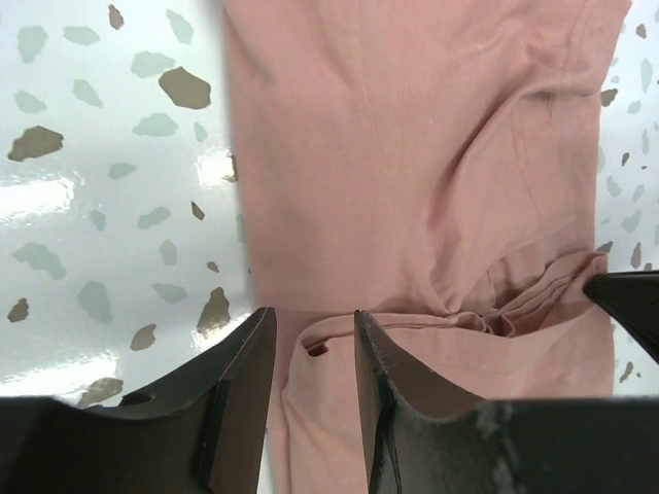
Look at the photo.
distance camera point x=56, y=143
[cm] Around 15.7 centimeters
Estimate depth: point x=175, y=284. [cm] Around 18.3 centimeters
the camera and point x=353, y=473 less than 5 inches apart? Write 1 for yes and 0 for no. 0
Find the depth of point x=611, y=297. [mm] Around 233 millimeters
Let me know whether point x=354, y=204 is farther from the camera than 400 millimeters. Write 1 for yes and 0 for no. 0
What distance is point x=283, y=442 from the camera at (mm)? Around 206 millimeters
